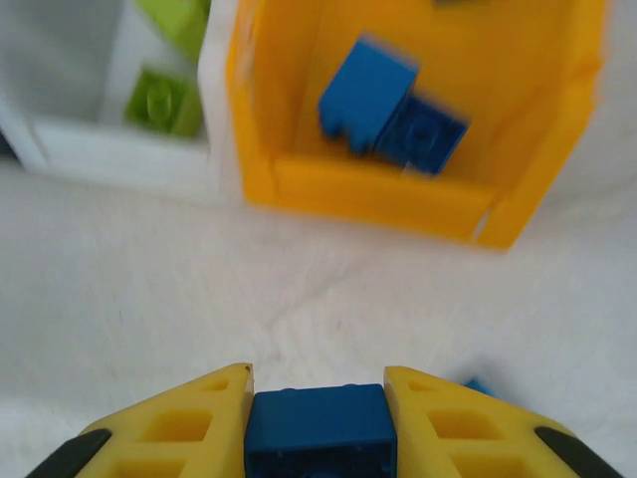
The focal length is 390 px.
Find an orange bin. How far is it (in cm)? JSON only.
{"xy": [378, 194], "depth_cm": 16.4}
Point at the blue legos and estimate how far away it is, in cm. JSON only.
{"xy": [388, 110], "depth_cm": 17.3}
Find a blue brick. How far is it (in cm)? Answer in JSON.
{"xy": [320, 429], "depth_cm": 7.6}
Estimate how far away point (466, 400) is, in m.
0.072
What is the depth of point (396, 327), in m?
0.199
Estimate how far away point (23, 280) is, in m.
0.232
